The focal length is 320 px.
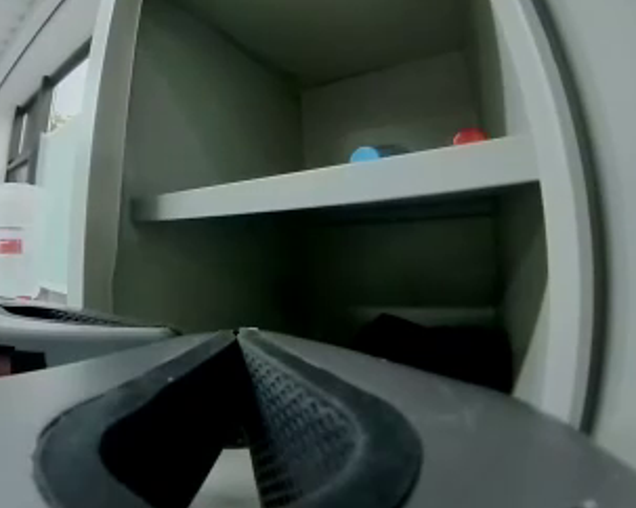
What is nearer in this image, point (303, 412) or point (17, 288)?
point (303, 412)

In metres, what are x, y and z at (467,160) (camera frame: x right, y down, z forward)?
(0.070, -0.040, 0.141)

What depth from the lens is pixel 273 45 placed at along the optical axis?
0.370 m

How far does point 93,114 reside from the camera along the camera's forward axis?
0.175 meters

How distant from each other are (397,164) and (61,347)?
16.6cm

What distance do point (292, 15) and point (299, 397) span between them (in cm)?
38.3

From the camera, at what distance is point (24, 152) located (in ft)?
6.739

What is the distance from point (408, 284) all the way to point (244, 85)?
38.1 centimetres

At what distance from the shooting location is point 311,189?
0.568 feet

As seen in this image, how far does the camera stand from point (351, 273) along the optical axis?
0.544 metres

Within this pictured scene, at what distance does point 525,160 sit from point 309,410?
131 millimetres

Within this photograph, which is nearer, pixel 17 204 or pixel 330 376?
pixel 330 376

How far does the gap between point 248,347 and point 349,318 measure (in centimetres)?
45.9

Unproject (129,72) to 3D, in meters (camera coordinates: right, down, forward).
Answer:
(-0.145, -0.140, 0.191)

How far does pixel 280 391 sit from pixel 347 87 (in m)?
0.533

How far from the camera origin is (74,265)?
0.184m

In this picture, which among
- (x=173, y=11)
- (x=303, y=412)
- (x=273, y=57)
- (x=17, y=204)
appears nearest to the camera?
(x=303, y=412)

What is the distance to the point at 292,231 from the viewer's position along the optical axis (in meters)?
0.520

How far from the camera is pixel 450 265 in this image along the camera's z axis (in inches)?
18.81

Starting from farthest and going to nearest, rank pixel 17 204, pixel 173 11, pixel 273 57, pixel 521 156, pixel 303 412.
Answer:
pixel 17 204
pixel 273 57
pixel 173 11
pixel 521 156
pixel 303 412

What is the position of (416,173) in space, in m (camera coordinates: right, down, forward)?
(0.048, -0.037, 0.151)

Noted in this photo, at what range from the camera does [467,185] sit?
0.143m

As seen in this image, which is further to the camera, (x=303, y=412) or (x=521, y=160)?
(x=521, y=160)
